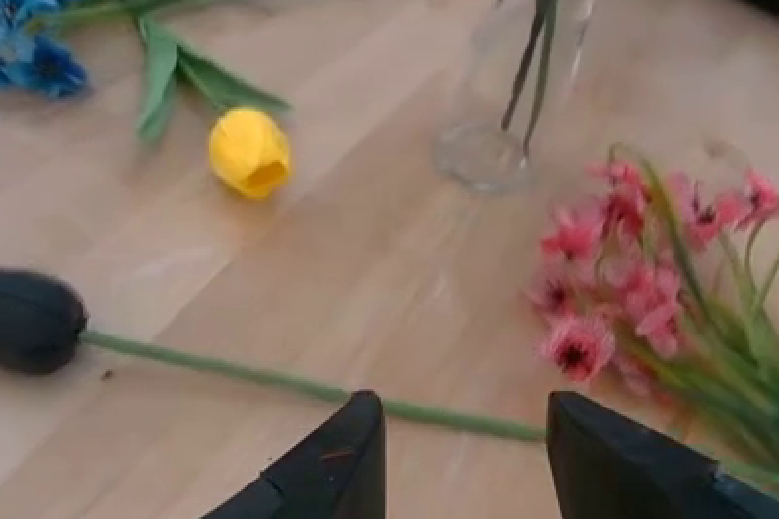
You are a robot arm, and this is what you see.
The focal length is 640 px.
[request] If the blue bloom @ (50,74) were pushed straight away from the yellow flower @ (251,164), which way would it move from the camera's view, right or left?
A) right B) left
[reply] B)
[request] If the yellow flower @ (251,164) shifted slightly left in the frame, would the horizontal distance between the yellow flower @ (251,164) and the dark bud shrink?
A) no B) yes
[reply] B)
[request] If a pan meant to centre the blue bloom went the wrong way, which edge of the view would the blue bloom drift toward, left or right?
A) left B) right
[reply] A)
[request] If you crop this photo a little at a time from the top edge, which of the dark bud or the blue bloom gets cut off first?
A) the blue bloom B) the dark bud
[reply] A)
